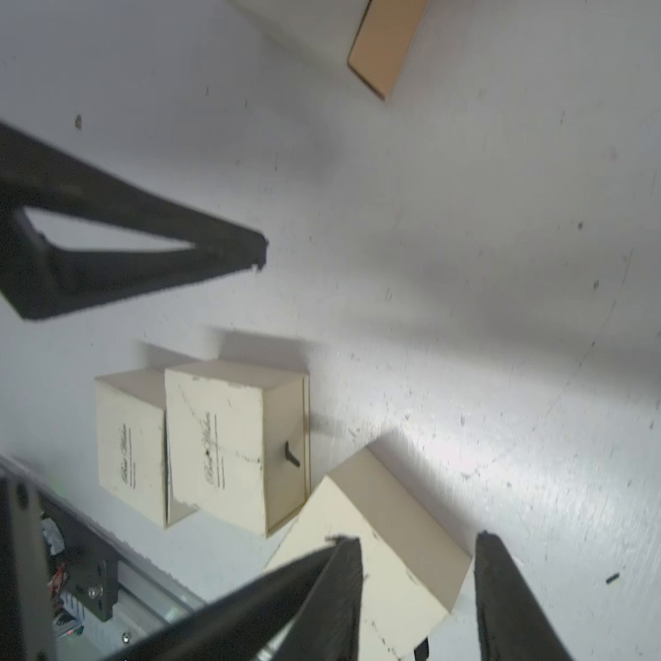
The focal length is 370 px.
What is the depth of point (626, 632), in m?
0.153
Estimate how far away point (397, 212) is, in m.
0.176
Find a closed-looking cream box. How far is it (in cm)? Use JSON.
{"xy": [237, 407], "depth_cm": 18.8}
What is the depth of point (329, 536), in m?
0.173
